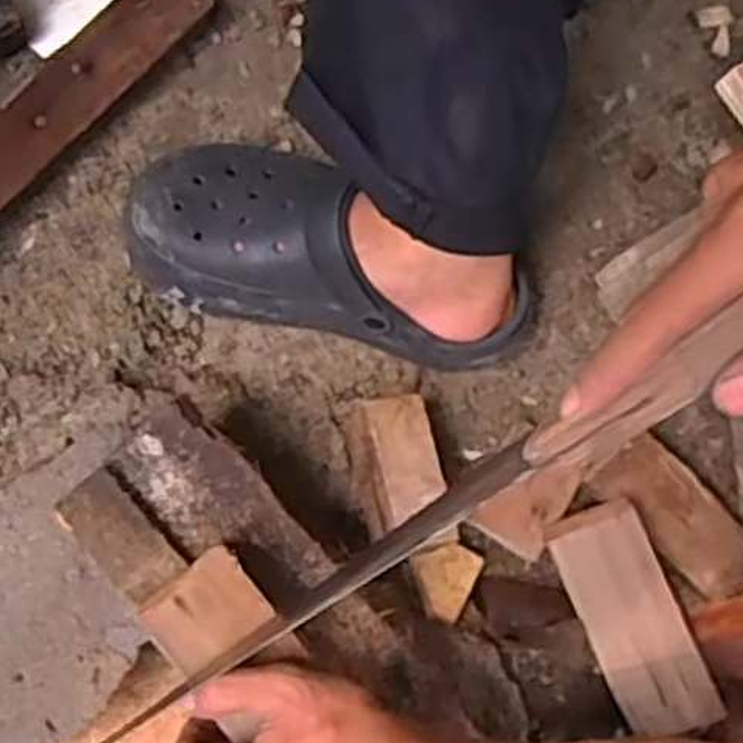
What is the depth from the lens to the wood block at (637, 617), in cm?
63.6
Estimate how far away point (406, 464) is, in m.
0.622
